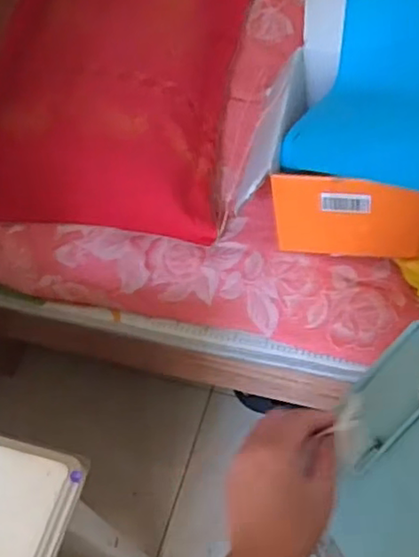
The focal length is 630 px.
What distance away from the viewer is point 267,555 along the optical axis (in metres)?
0.365

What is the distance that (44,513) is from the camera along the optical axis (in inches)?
22.21

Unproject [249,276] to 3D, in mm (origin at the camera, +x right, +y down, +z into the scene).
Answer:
(66, -2, 1040)

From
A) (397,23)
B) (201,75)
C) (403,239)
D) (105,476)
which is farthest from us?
(105,476)

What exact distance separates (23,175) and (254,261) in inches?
16.70

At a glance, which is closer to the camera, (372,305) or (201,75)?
(372,305)

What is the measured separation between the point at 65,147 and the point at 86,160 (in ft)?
0.134

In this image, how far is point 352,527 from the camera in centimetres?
45.6

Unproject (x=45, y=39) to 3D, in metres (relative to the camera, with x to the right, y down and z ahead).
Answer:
(-0.287, -0.415, 1.184)

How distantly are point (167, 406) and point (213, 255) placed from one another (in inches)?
18.77

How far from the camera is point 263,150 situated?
40.32 inches

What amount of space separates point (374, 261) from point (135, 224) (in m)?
0.409

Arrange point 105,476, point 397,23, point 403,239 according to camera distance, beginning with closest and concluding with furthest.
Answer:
point 403,239 → point 397,23 → point 105,476

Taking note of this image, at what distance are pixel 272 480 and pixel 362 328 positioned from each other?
65.7 centimetres

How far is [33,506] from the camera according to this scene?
0.569 m

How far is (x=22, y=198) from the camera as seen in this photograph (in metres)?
1.118

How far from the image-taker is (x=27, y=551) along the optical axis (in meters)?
0.547

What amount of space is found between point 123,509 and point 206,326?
20.02 inches

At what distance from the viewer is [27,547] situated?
1.800ft

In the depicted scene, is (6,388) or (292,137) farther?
(6,388)

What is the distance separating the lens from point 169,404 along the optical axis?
1407 mm

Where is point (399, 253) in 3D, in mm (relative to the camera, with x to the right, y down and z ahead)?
(295, -37, 982)

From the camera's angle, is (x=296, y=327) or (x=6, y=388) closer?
(x=296, y=327)
